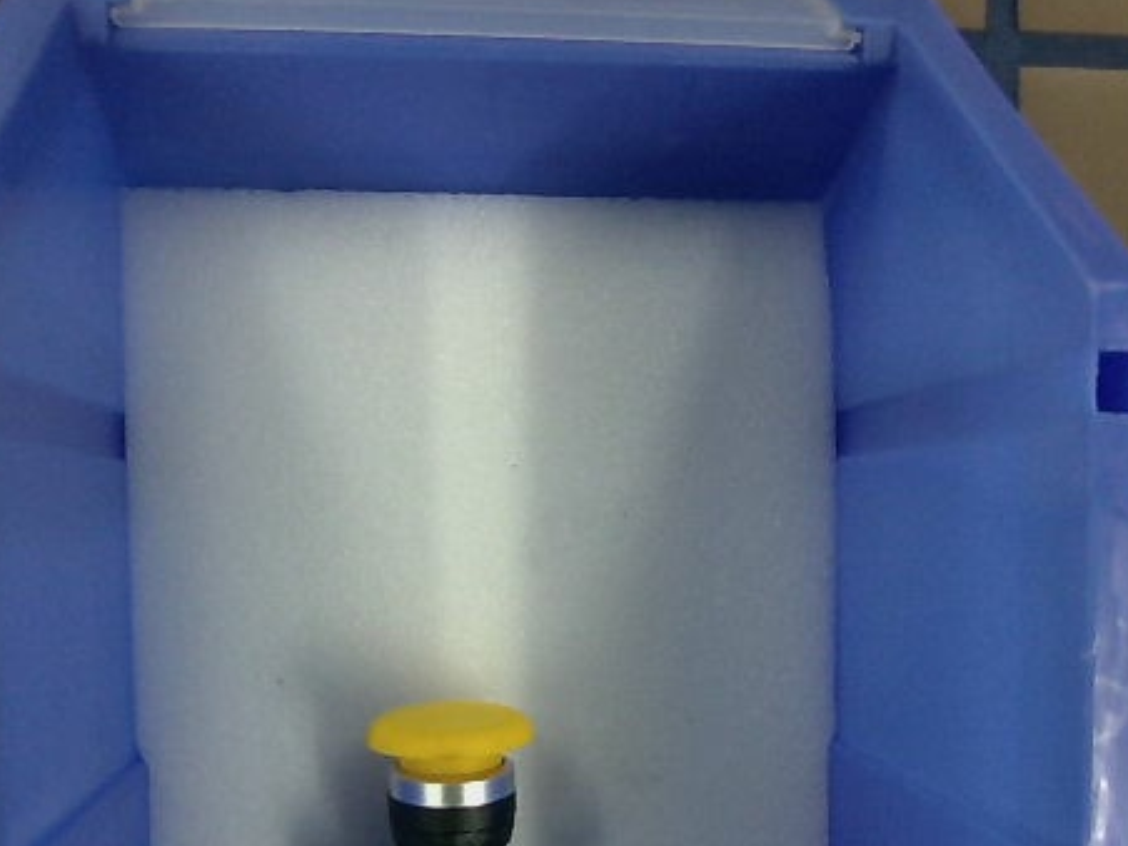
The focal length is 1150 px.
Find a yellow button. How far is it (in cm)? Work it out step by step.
Location: (455, 739)
Edges: (368, 741), (527, 741)
Size in pixels = 527 - 368 = 159 px
True size ≈ 3.5 cm
Depth = focal length · true size / size in pixels = 1150 · 3.5 / 159 = 25.3 cm
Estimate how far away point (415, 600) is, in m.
0.285
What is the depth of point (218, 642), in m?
0.280
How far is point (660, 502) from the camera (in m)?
0.289
